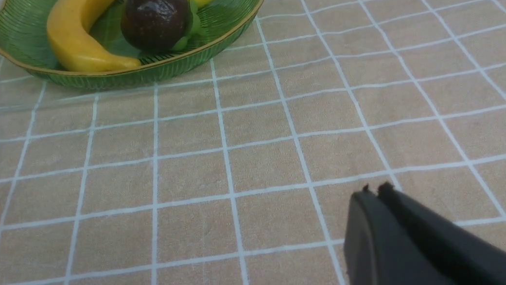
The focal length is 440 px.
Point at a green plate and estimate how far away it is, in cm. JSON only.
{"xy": [16, 26], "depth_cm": 42.6}
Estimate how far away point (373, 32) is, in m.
0.381
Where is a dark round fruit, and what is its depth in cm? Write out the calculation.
Location: (154, 15)
Opposite edges: (123, 8), (187, 18)
Apparent size = sqrt((187 - 123)^2 + (18 - 8)^2) = 65 px
True size: about 5.2 cm
Depth = focal length * true size / apparent size = 440 * 5.2 / 65 = 35.2 cm
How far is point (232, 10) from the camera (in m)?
0.421
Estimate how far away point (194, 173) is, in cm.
29.0
